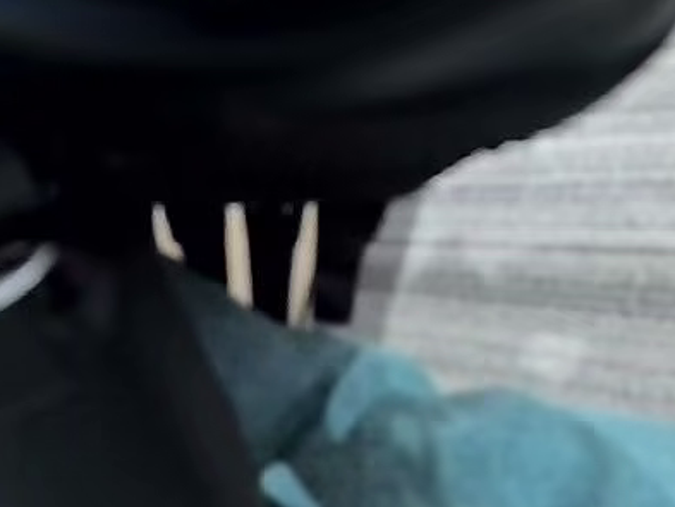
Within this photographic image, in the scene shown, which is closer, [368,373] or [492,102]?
[492,102]

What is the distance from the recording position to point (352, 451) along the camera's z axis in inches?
3.83

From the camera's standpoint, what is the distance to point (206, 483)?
2.61 inches

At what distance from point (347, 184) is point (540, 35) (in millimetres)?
27

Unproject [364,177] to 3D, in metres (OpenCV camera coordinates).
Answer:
(0.003, -0.010, 0.071)

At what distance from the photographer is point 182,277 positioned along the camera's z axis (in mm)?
97

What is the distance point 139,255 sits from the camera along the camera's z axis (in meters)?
0.06

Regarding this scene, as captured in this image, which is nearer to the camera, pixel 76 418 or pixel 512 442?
pixel 76 418

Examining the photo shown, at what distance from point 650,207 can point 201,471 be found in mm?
222

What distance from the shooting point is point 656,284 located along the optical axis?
0.22m

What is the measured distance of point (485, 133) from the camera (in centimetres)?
6.7

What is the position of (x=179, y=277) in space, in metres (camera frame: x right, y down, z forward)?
(-0.030, 0.005, 0.096)

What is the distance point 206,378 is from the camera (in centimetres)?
6.8

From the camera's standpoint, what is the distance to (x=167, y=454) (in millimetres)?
62

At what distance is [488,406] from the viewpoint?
10.2 cm

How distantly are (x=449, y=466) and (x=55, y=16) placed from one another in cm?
9.4

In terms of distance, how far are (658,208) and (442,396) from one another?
17.0 centimetres

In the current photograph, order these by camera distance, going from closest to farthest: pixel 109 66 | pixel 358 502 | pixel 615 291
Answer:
pixel 109 66 < pixel 358 502 < pixel 615 291

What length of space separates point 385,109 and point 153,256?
32 mm

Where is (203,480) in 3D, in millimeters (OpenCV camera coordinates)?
(-18, 31, 66)

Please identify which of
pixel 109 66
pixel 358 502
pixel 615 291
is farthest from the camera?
pixel 615 291

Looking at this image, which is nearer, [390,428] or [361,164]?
[361,164]
